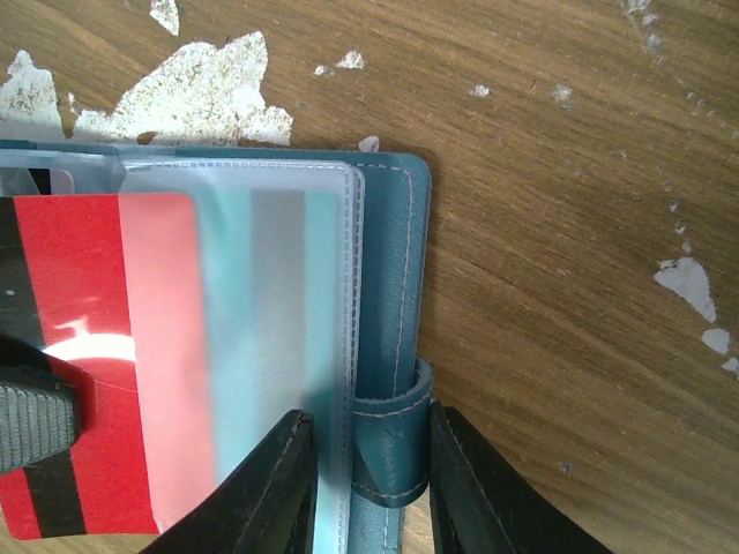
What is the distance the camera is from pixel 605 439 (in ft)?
0.302

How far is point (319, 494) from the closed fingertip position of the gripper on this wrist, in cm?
1.8

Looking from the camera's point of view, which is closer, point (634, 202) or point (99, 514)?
point (634, 202)

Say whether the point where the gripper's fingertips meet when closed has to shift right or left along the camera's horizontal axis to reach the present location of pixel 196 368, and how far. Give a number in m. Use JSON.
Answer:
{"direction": "left", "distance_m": 0.039}

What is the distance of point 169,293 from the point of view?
9.6 cm

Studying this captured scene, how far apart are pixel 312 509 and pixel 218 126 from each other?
0.287 feet

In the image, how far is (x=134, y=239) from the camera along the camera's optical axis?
0.094 m

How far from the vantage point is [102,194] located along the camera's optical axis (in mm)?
92

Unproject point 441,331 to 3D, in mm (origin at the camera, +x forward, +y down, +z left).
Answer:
(98, 11, -15)

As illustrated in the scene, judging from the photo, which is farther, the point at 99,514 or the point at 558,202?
the point at 99,514

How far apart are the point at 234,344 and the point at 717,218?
9.6 cm

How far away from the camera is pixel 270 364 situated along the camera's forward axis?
9.3 cm

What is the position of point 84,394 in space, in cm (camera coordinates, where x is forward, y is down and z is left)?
(10.2, 2.6, 6.6)

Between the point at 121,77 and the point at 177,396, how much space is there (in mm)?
78

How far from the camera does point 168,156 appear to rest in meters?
0.098

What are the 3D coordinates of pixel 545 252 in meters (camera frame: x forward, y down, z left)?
(0.090, -0.005, -0.035)

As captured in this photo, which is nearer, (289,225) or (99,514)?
(289,225)

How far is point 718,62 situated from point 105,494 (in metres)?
0.157

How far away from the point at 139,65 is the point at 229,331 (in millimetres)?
69

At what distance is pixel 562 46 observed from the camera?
8.4cm

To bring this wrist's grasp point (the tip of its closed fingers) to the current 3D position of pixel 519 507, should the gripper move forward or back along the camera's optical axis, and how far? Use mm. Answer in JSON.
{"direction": "back", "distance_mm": 39}

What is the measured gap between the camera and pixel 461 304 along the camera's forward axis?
0.314 ft

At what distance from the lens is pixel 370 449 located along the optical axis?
0.090 m

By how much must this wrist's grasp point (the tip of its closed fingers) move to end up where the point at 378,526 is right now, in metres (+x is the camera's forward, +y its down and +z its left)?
(0.006, 0.023, -0.001)
